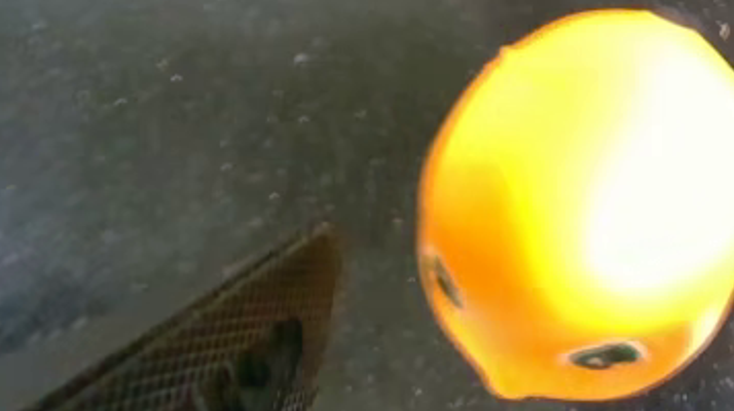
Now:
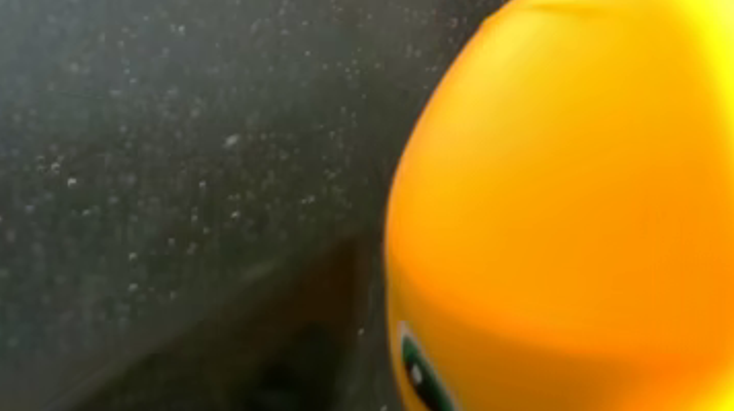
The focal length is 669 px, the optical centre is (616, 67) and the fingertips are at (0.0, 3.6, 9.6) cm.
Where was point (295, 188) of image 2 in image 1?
[350, 103]
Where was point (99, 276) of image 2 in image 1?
[199, 155]
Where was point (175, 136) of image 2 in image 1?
[256, 49]
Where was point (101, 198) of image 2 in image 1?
[199, 94]
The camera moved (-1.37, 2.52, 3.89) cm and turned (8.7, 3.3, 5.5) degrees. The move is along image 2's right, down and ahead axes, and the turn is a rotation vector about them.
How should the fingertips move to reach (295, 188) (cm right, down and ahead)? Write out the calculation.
Same point in image 1: (350, 103)
Lens distortion: small
Without the rotation = (350, 103) rotated by (-8.7, -3.3, -5.5) degrees = (307, 237)
Disparity in y = 237 - 188 = 49 px
Pixels from centre = 237 - 67 = 170 px
Depth = (focal length * move down - pixels from centre * move ahead) / disparity = (669 * 2.52 - 170 * 3.89) / 49 = (1685.88 - 661.3) / 49 = 1024.58 / 49 = 20.9 cm
Right of the camera = (x - centre x) * depth / focal length = (295 - 616) * 20.9 / 669 = -10.0 cm
Down from the camera = (y - centre y) * depth / focal length = (188 - 67) * 20.9 / 669 = 3.8 cm
Offset = (right, down, depth) - fingertips = (-10.0, 3.8, 20.9) - (0.0, 3.6, 9.6) = (-10.0, 0.2, 11.3) cm
Between the fingers? no
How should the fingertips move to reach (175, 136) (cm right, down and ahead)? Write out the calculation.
Same point in image 1: (256, 49)
Lens distortion: small
Without the rotation = (256, 49) rotated by (-8.7, -3.3, -5.5) degrees = (205, 190)
Disparity in y = 190 - 136 = 54 px
Pixels from centre = 190 - 67 = 123 px
Depth = (focal length * move down - pixels from centre * move ahead) / disparity = (669 * 2.52 - 123 * 3.89) / 54 = (1685.88 - 478.47) / 54 = 1207.41 / 54 = 22.4 cm
Right of the camera = (x - centre x) * depth / focal length = (175 - 616) * 22.4 / 669 = -14.8 cm
Down from the camera = (y - centre y) * depth / focal length = (136 - 67) * 22.4 / 669 = 2.3 cm
Offset = (right, down, depth) - fingertips = (-14.8, 2.3, 22.4) - (0.0, 3.6, 9.6) = (-14.8, -1.3, 12.8) cm
Between the fingers? no
